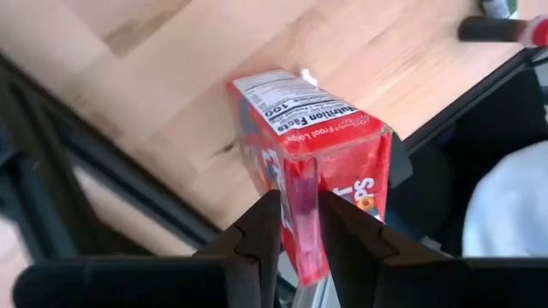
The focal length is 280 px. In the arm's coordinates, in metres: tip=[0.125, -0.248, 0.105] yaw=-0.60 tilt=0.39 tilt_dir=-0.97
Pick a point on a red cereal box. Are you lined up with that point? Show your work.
Red cereal box: at (312, 162)
Spot straight below the gripper: (301, 204)
Error right in the image ≈ 0.001 m
Error up in the image ≈ 0.021 m
Image right, in the arm's axes = (cos(yaw), sin(yaw)) = (cos(-0.60), sin(-0.60)) = (0.825, -0.565)
Image up, in the arm's axes = (-sin(yaw), cos(yaw)) = (0.565, 0.825)
Move = error right * image right + error up * image up = 0.001 * (0.825, -0.565) + 0.021 * (0.565, 0.825) = (0.013, 0.017) m
New position = tip + move = (0.125, -0.248) + (0.013, 0.017) = (0.138, -0.231) m
Length of the move = sqrt(0.013^2 + 0.017^2) = 0.021 m
Lined up (within 0.02 m)? 0.021 >= 0.02, so no
